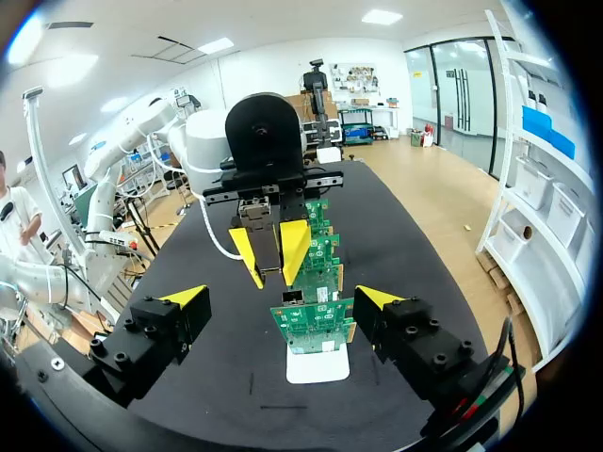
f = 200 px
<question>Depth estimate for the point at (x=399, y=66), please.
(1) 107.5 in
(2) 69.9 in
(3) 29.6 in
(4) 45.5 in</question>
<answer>1</answer>
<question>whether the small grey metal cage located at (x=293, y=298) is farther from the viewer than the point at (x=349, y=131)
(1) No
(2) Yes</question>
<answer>1</answer>
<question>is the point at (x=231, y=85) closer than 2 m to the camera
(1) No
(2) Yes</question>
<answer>1</answer>
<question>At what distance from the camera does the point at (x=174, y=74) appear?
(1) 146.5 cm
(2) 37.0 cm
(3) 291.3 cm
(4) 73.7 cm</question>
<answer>3</answer>
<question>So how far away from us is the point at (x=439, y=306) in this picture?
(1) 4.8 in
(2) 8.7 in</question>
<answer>2</answer>
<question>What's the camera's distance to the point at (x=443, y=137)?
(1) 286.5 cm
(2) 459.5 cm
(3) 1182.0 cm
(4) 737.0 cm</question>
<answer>1</answer>
